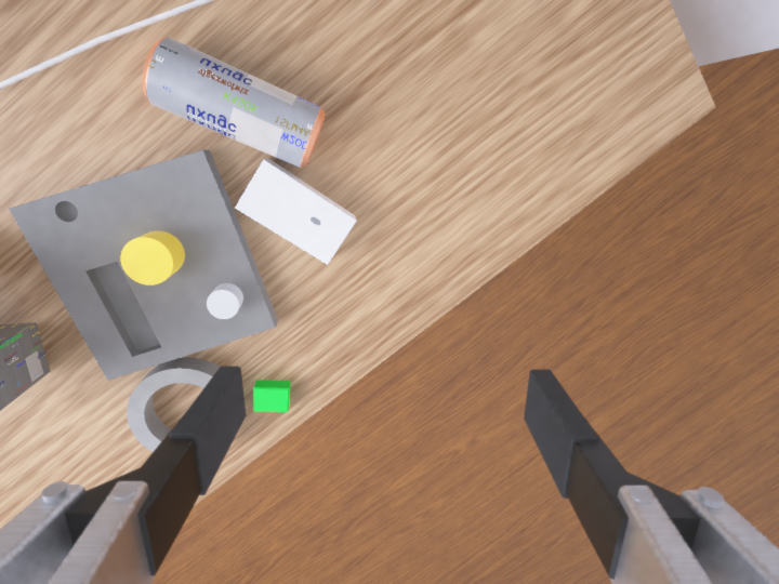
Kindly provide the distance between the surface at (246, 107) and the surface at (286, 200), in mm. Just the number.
80
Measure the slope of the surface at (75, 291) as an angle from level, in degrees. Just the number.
0
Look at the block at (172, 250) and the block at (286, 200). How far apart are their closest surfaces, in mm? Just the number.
9
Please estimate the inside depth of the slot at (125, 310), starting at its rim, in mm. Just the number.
13
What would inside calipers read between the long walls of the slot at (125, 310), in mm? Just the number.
29
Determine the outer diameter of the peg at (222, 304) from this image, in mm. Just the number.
28
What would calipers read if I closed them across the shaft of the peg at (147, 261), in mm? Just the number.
41
